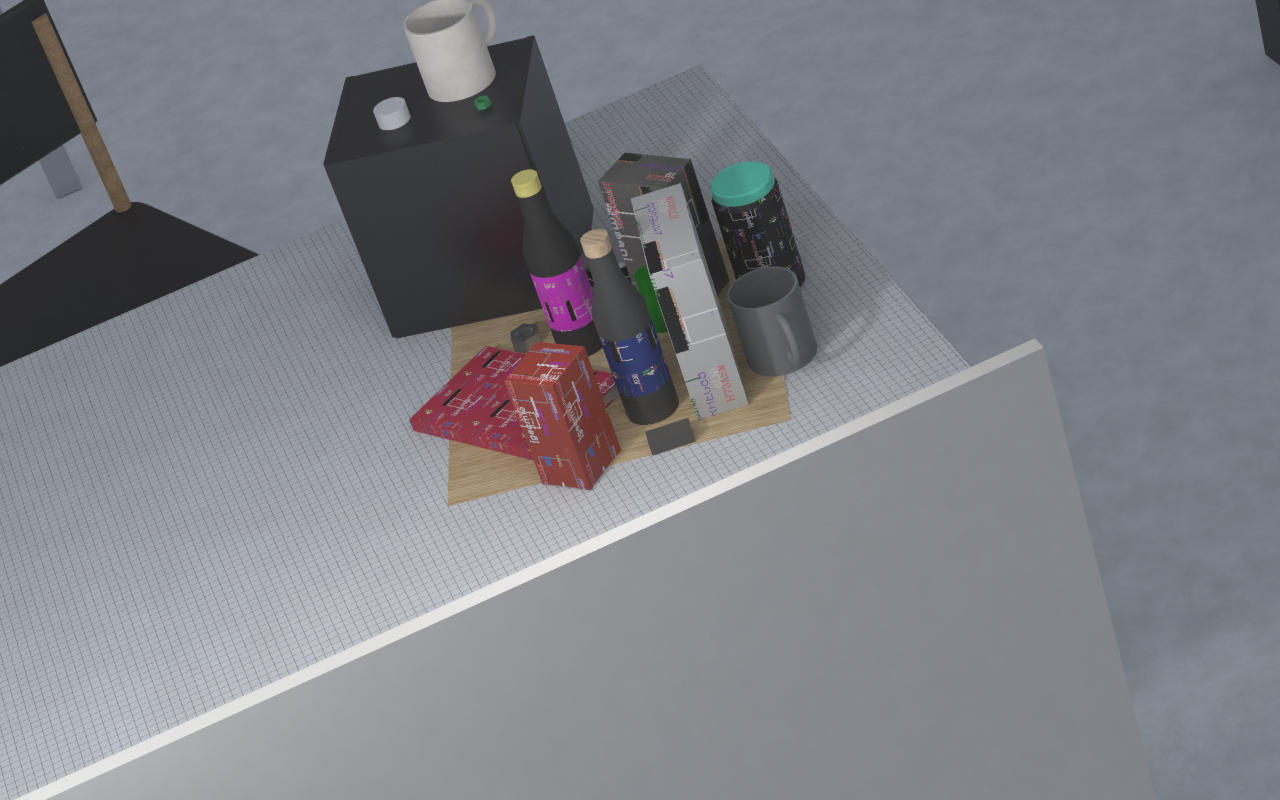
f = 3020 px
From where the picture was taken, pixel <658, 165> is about 3.40 m away.
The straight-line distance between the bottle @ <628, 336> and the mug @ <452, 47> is 0.45 m.
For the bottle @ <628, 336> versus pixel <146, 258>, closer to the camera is the bottle @ <628, 336>.
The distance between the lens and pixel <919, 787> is 3.19 m.
